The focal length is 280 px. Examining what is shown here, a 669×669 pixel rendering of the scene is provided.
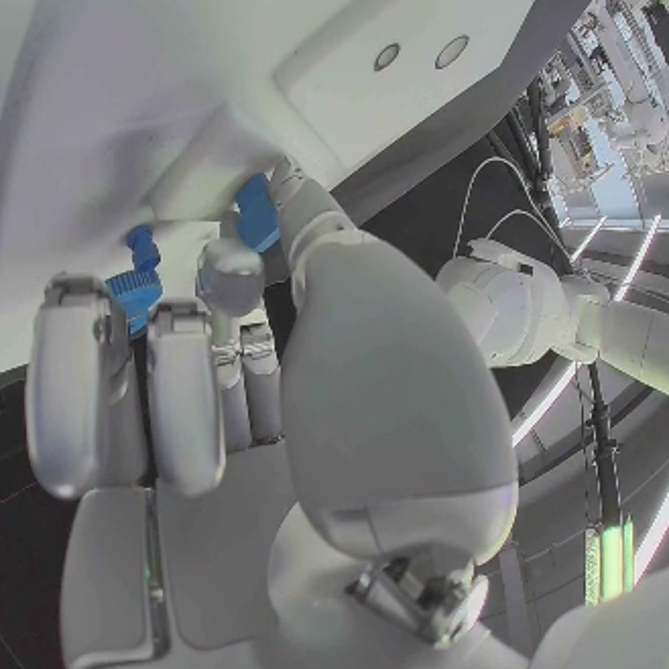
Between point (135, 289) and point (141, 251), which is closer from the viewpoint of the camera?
point (141, 251)

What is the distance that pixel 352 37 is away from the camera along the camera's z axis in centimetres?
6.7

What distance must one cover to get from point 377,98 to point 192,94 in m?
0.092

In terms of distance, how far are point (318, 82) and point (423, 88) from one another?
0.092 metres

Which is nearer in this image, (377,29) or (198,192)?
(377,29)

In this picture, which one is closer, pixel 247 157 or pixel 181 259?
pixel 247 157

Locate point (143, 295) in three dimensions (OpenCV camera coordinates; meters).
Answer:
(-0.115, -0.016, 0.139)

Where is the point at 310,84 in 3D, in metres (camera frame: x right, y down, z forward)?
(-0.007, -0.070, 0.079)

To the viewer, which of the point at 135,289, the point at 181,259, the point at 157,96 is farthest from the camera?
the point at 181,259

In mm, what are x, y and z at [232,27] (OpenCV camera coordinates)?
(-25, -63, 48)

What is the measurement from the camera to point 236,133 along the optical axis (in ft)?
0.274

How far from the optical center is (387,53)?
83 mm

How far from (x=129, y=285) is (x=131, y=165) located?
0.270ft

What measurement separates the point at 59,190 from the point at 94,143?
0.060ft

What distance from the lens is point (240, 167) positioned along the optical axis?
0.104 metres

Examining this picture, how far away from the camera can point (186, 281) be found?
21.2 centimetres

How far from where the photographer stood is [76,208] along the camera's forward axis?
61 millimetres

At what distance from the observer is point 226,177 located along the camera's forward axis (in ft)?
0.337

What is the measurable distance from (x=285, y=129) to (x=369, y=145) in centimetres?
8.1

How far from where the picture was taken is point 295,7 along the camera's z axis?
53 mm

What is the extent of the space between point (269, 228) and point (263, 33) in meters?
0.066

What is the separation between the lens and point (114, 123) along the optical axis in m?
0.049

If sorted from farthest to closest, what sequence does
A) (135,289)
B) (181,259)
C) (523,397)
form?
(523,397)
(181,259)
(135,289)
